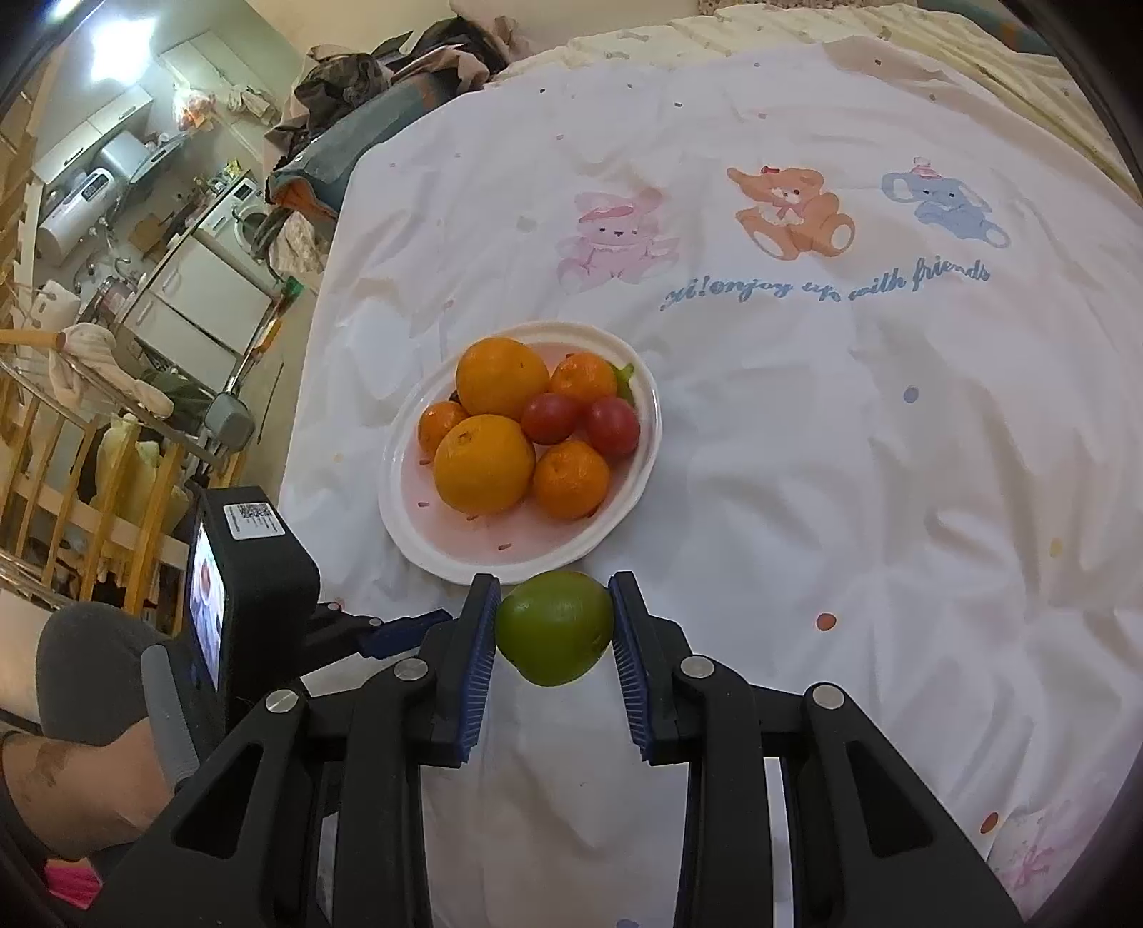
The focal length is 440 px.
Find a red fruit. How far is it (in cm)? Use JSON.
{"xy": [609, 423], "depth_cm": 24.4}
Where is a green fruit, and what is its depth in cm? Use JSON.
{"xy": [553, 623], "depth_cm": 10.4}
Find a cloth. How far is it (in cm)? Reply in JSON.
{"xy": [902, 420], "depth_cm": 18.7}
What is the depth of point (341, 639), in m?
0.200
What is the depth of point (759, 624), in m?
0.186
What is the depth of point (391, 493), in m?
0.293
